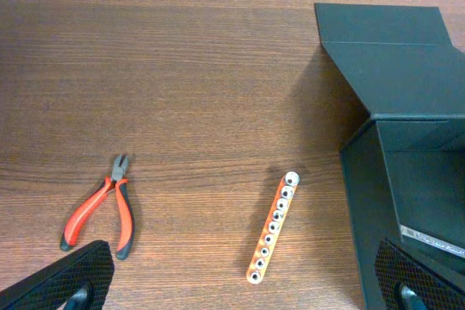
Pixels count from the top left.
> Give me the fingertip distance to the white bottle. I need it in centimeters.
I can't see the white bottle here.
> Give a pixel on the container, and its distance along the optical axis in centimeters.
(418,77), 33.1 centimeters
